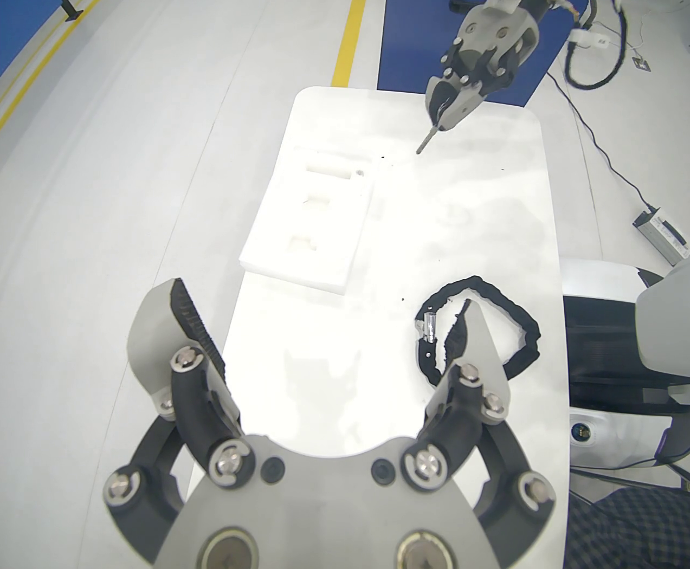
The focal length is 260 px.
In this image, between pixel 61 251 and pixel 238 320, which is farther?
pixel 61 251

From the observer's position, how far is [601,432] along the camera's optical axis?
0.631m

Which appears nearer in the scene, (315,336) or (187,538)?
(187,538)

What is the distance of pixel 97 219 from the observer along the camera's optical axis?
122.5 cm

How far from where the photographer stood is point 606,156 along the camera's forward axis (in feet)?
4.518

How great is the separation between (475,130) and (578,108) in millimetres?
1533

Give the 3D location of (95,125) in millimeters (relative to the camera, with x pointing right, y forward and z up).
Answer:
(-1545, 1422, 995)

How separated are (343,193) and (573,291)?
73.3cm

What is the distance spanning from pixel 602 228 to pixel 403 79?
1259 mm

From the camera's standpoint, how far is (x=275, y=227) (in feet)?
1.600

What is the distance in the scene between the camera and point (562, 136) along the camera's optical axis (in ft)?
4.631

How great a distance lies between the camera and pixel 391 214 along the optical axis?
534mm

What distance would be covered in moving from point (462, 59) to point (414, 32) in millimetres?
469

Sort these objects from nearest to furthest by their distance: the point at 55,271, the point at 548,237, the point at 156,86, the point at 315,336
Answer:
the point at 315,336 → the point at 548,237 → the point at 55,271 → the point at 156,86

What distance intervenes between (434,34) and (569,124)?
4.630 ft

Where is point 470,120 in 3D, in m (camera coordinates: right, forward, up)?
(0.297, 0.617, 0.388)

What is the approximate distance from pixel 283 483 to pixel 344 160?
1.856ft

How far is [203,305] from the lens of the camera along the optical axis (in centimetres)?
109.8

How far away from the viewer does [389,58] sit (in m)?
0.646

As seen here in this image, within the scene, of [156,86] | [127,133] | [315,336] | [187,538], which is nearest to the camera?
[187,538]

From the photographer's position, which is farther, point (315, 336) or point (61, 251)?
point (61, 251)

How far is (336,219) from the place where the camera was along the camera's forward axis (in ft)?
1.609

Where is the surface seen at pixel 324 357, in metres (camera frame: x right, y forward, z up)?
(-0.036, 0.445, -0.126)
